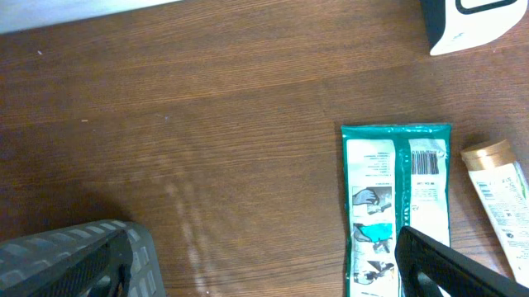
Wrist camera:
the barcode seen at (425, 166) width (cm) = 3.3
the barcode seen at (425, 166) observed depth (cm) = 34.6
